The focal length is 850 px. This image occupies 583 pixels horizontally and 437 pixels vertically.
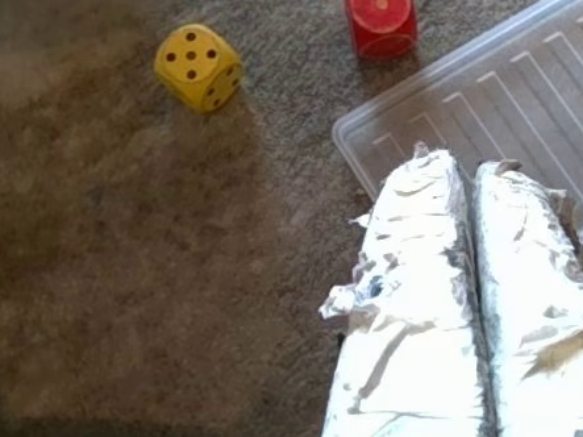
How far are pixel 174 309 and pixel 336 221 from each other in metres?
0.14

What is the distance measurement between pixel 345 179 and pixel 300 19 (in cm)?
14.4

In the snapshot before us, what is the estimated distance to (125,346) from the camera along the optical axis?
661 mm

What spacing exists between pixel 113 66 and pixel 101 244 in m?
0.15

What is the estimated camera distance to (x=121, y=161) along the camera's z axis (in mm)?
698

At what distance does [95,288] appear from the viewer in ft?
2.21

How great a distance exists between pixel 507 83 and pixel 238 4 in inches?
9.13

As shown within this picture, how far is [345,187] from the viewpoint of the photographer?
670mm

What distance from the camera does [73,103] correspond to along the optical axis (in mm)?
716

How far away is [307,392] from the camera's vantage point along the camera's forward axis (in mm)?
636

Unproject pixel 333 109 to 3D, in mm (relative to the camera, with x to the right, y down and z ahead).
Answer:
(36, -87, 687)

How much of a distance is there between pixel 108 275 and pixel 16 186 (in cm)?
10.7

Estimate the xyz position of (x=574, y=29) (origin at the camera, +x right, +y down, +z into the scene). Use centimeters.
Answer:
(23.1, -15.4, 67.4)

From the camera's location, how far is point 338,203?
66.8 centimetres

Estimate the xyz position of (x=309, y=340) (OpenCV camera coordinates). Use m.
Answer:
(0.016, 0.092, 0.646)

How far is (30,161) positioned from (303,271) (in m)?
0.24

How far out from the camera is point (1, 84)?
0.73m

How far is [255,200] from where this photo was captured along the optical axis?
26.62 inches
